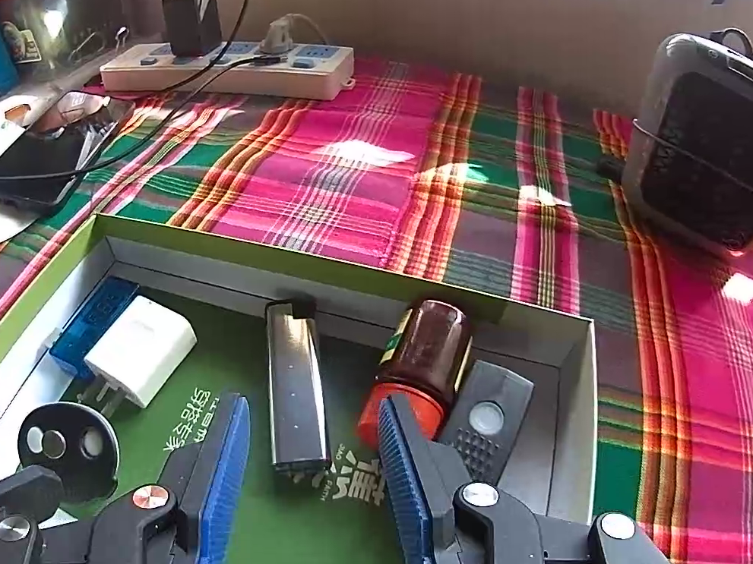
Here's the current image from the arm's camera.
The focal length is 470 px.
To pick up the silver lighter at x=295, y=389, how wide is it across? Roughly 2.1 cm.
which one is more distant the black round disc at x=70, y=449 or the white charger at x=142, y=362 The white charger.
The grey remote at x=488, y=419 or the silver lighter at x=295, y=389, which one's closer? The grey remote.
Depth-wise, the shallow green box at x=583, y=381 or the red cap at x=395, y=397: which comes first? The red cap.
